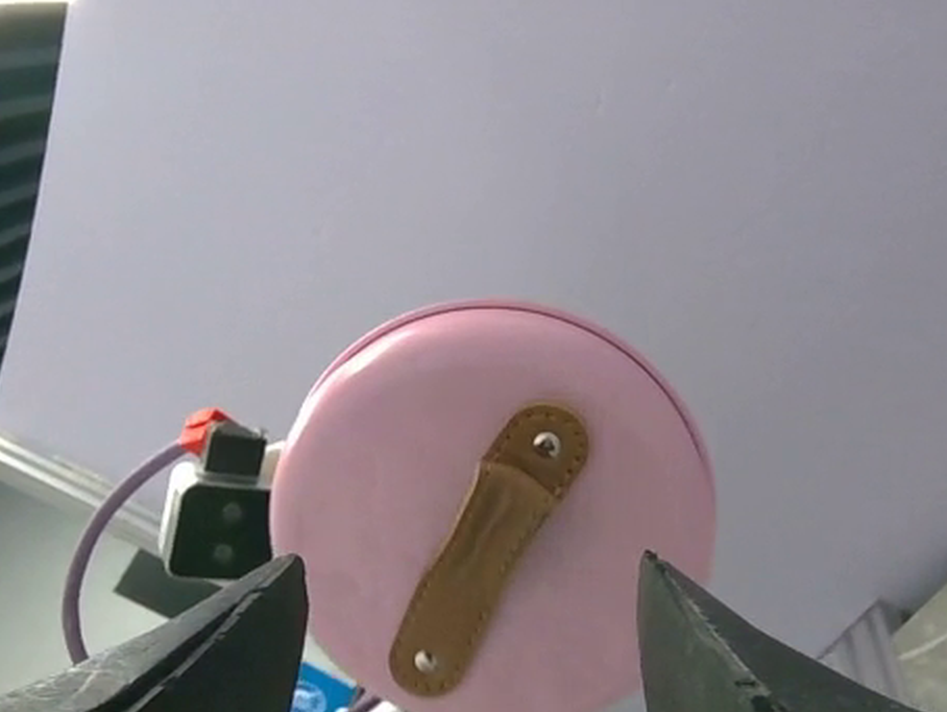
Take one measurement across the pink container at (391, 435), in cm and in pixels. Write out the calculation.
Physical size ~ 10.6 cm
Edges: (373, 694), (605, 335)
Size in the image = sqrt((605 - 373)**2 + (694 - 335)**2) = 427 px
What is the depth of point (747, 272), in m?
0.645
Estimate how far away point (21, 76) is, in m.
2.692
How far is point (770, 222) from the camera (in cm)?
62.3
